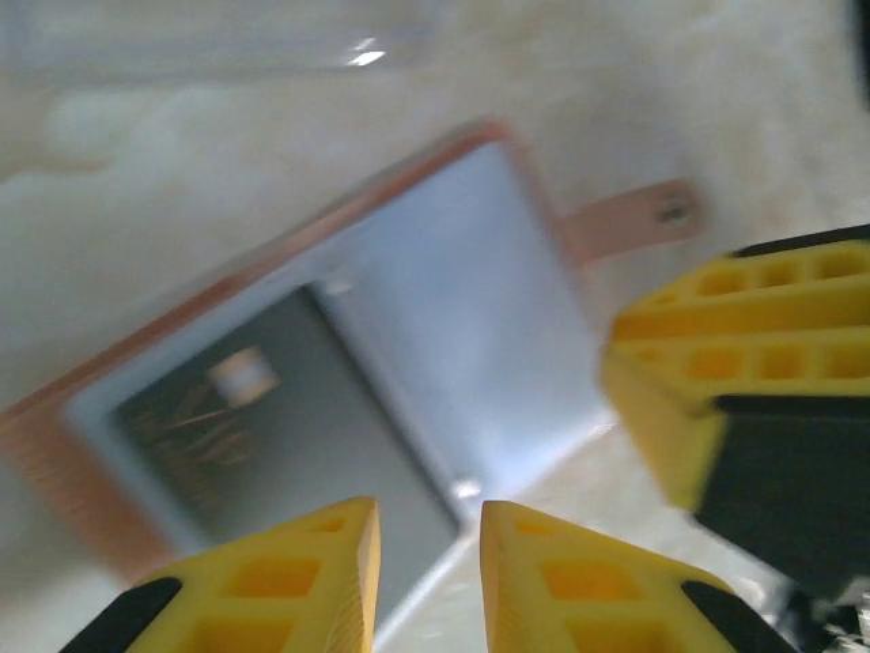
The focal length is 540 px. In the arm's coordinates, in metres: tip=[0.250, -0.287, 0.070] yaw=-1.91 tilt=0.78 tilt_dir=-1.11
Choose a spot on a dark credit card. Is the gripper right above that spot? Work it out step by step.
Dark credit card: pixel (258, 437)
Spot straight below the gripper: (320, 478)
Error right in the picture ≈ -0.015 m
Error up in the picture ≈ 0.010 m
Picture right, in the arm's axes = (cos(yaw), sin(yaw)) = (cos(-1.91), sin(-1.91)) = (-0.333, -0.943)
Picture up, in the arm's axes = (-sin(yaw), cos(yaw)) = (0.943, -0.333)
Move = error right × picture right + error up × picture up = -0.015 × (-0.333, -0.943) + 0.010 × (0.943, -0.333) = (0.014, 0.011) m
Target = tip + move = (0.250, -0.287) + (0.014, 0.011) = (0.264, -0.276) m
Distance to move = √(0.014² + 0.011²) = 0.018 m
Lined up (within 0.02 m)? 0.018 < 0.02, so yes
